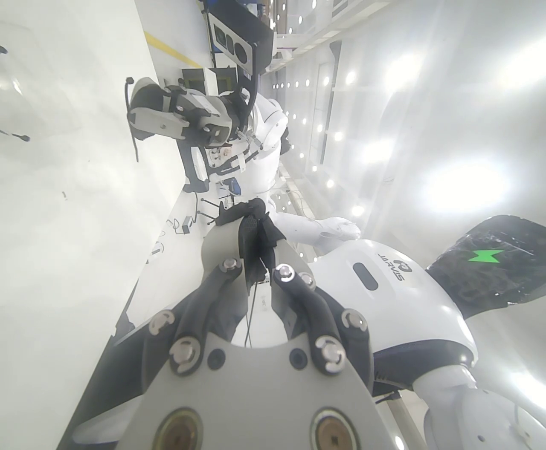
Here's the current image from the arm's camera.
Could you estimate how far pixel (124,330) is from the camera? Measure in feet.
2.5 feet
From this vantage point, how far off is pixel (366,182)? Measure in feet.
15.3 feet
Guess how far pixel (326,197) is from the lens. Measure in feet.
19.5 feet
Could you check which is nearer to the camera, pixel (464,96) or pixel (399,142)?
Pixel (464,96)
